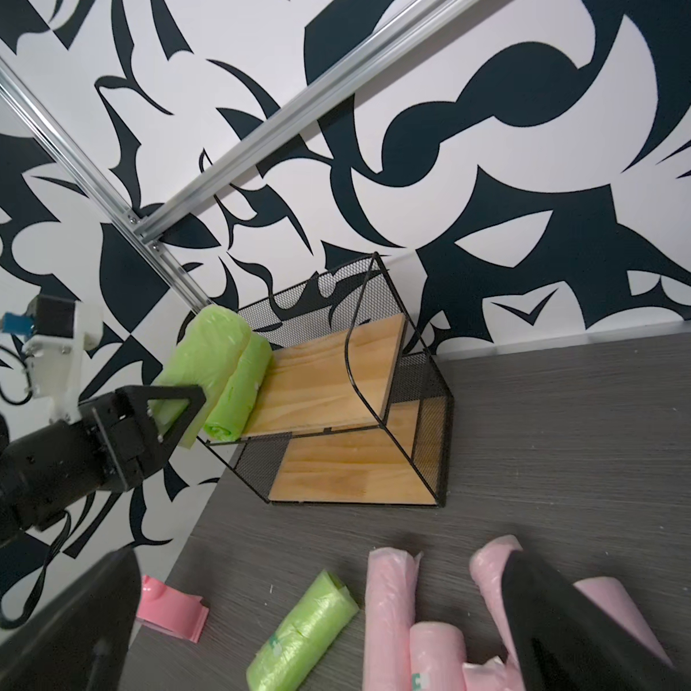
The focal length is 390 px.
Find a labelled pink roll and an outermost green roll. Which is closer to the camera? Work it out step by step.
Labelled pink roll: pixel (437, 651), depth ≈ 33.6 cm
Outermost green roll: pixel (230, 413), depth ≈ 49.1 cm
Compare the depths: 33.6 < 49.1
Closer to the camera: labelled pink roll
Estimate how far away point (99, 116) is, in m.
0.610
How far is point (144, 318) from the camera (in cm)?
75.8
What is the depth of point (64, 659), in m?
0.065
